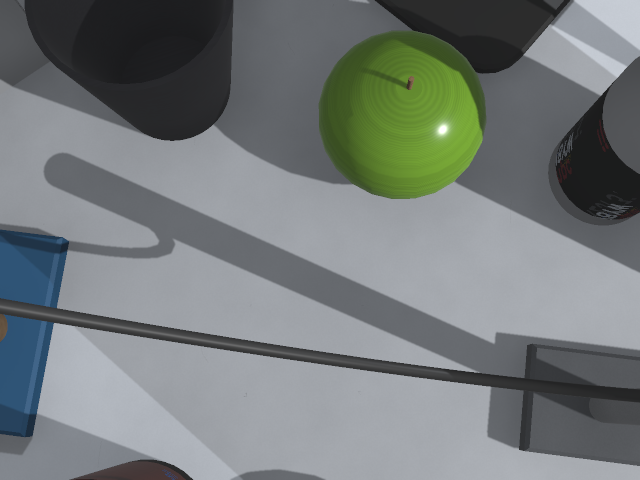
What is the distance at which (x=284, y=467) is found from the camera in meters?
0.417

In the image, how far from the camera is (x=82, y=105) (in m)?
0.455

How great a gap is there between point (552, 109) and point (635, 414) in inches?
7.04

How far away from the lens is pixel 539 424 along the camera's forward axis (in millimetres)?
406

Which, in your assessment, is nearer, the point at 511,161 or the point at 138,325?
the point at 138,325

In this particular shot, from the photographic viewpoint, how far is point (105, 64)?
43.0 cm

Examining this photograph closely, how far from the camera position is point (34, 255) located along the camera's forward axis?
42.3cm

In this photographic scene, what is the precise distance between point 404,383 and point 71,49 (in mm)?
231

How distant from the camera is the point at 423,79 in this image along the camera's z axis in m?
0.376

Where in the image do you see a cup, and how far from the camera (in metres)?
(143, 55), 0.456 metres

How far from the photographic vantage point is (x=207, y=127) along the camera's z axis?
0.448m

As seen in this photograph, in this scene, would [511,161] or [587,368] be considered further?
[511,161]

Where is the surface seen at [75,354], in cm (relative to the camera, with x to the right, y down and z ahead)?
(-12.7, 5.9, 42.8)

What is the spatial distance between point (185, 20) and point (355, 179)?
13.1 cm

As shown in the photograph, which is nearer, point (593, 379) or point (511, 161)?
point (593, 379)

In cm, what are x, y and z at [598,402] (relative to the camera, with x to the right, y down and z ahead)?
(13.3, 7.7, 39.4)

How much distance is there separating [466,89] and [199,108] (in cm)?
12.9

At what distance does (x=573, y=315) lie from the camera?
43.1 centimetres
